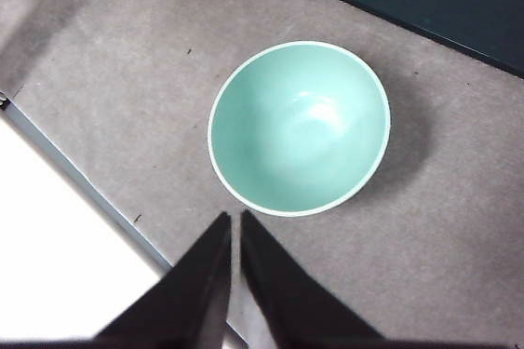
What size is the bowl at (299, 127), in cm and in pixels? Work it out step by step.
Real span ~ 12.1 cm
Edges: (208, 128), (389, 128)
Span in pixels = 389 - 208 = 181 px
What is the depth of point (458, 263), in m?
0.260
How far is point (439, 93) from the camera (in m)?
0.298
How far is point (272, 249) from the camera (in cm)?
9.6
